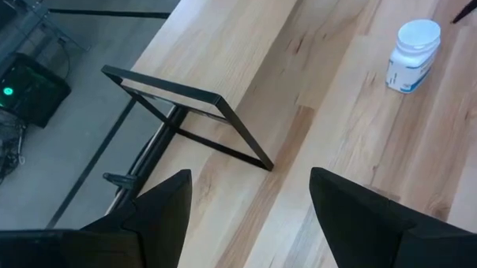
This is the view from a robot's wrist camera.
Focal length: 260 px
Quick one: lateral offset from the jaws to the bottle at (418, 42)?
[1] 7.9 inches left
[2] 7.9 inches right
[2] 7.9 inches right
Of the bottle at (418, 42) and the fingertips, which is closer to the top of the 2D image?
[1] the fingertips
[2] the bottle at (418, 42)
[2] the bottle at (418, 42)
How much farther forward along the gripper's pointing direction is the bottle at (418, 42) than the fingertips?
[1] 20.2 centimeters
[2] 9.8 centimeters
[1] 20.2 centimeters
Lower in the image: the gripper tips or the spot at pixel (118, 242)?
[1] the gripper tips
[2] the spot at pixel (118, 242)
[2] the spot at pixel (118, 242)
